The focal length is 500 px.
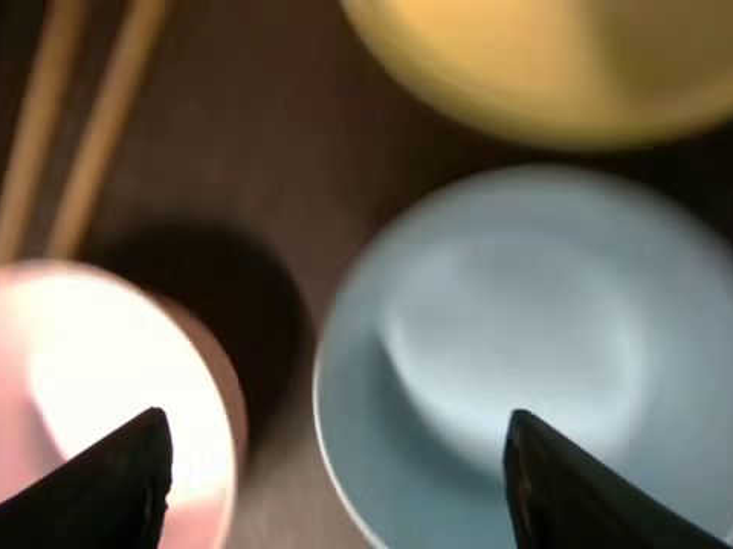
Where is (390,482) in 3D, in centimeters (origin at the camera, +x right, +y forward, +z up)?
(0.8, 16.4, -6.9)

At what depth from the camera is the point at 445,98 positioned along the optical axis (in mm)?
178

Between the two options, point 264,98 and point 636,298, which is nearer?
point 636,298

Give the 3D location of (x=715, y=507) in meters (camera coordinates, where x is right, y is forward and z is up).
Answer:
(0.095, 0.142, -0.064)

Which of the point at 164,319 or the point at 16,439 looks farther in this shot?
the point at 16,439

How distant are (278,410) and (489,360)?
3.17 inches

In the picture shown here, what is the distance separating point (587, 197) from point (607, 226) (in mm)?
13

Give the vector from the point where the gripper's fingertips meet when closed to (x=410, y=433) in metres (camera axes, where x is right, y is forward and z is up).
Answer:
(0.022, 0.085, -0.023)

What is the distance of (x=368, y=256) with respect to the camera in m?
0.184

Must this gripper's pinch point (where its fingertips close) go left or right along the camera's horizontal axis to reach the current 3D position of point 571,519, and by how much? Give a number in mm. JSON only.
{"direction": "right", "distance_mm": 37}

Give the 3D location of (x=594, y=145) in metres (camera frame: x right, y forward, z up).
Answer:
(0.080, 0.179, 0.045)

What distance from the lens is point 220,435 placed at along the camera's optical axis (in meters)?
0.149

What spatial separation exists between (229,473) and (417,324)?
0.081m

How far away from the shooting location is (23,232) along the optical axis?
0.196 metres

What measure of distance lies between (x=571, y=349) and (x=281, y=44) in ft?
0.508

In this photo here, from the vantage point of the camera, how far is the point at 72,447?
192mm

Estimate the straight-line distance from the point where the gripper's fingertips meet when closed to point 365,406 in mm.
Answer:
78

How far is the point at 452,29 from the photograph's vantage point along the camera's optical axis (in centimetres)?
18.1

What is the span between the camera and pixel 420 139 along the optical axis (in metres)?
0.184

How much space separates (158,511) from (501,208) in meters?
0.123

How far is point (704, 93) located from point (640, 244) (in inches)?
2.41

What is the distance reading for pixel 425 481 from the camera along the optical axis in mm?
174

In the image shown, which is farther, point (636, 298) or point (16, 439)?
point (16, 439)

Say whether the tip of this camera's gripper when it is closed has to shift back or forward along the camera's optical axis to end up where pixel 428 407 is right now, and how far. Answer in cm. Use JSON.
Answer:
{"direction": "forward", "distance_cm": 8.7}

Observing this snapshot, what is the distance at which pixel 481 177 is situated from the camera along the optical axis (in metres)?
0.182
